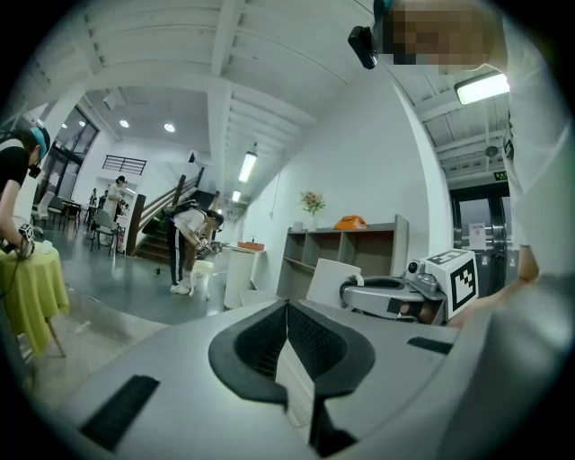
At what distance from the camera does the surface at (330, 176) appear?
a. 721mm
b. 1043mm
b

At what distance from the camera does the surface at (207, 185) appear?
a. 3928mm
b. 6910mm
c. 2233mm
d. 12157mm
a

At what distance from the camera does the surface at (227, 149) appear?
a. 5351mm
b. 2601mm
b

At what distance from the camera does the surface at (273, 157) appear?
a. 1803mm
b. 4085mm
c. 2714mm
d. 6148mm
c

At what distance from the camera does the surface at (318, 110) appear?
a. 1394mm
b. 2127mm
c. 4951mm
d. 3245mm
a

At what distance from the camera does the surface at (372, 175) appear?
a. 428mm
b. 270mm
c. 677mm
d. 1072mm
c

